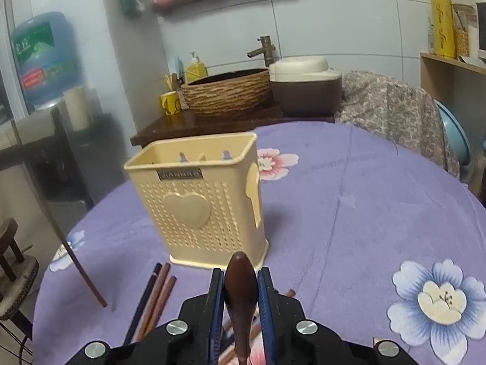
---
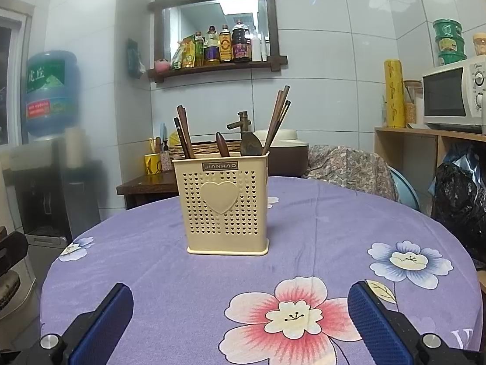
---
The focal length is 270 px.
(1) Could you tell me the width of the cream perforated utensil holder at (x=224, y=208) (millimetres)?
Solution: Around 132 millimetres.
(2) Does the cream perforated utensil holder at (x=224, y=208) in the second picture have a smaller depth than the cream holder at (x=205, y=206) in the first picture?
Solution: No.
